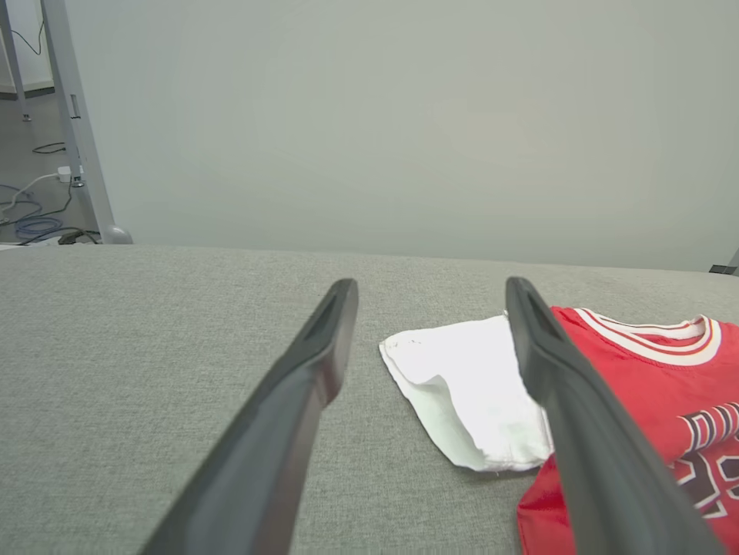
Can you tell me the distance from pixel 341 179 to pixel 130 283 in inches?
14.11

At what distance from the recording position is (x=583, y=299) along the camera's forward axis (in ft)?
1.28

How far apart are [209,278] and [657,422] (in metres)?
0.38

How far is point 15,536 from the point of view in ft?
0.60

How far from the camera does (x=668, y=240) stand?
668 mm

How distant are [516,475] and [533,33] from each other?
564mm

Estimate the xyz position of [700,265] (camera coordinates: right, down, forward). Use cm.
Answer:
(69.5, -2.4, 70.1)

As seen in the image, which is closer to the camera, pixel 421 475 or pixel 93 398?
pixel 421 475

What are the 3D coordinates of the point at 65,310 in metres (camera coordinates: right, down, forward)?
(-0.240, 0.026, 0.322)

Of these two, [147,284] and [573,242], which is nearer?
[147,284]

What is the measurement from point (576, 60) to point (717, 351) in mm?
442

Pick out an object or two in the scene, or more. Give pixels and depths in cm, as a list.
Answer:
- garment (695, 401): 25.7 cm

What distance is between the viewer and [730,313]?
40.2 cm

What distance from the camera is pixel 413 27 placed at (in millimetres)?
504

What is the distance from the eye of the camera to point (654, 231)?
2.161 feet

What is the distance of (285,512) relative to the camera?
6.5 cm

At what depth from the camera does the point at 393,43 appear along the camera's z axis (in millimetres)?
517

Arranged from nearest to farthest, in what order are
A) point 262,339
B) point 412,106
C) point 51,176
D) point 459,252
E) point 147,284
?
point 262,339 < point 147,284 < point 412,106 < point 459,252 < point 51,176
